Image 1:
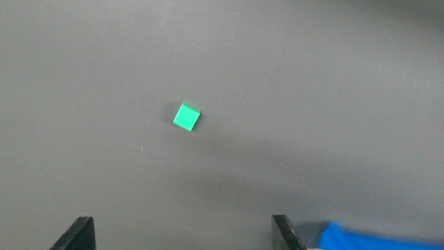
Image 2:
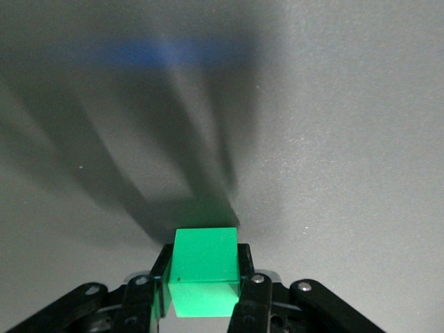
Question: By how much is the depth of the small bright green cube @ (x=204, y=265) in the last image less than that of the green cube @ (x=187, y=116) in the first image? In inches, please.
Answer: 17.0 in

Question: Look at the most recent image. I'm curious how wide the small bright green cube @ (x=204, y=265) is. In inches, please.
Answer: 1.4 in

